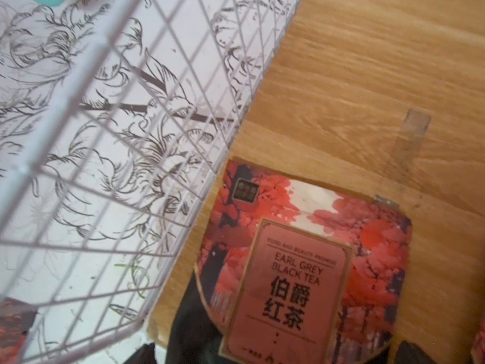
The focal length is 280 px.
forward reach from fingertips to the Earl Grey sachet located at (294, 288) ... 0.02 metres
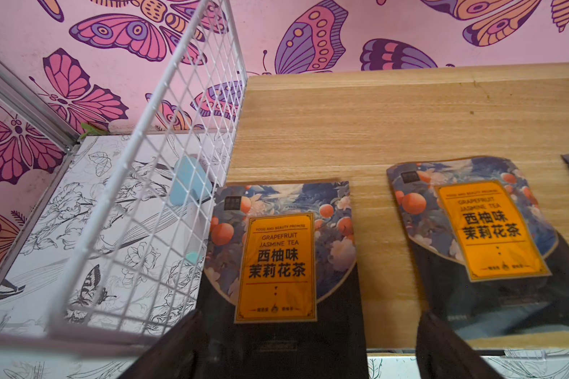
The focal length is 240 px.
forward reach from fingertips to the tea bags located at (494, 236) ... 0.04 metres
